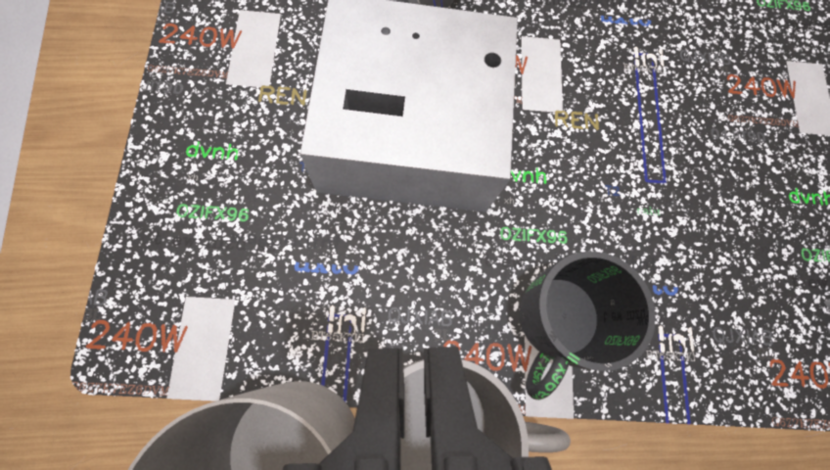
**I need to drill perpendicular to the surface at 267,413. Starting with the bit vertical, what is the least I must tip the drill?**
0 deg

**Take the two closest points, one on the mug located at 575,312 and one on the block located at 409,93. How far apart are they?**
6 cm

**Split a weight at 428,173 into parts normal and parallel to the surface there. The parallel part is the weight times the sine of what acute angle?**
89 deg

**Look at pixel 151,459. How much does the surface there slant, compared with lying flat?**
90 deg

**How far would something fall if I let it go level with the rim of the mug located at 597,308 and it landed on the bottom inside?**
6 cm

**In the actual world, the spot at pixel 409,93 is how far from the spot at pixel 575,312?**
21 cm

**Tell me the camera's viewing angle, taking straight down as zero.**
15 deg

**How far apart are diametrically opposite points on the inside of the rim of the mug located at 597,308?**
7 cm

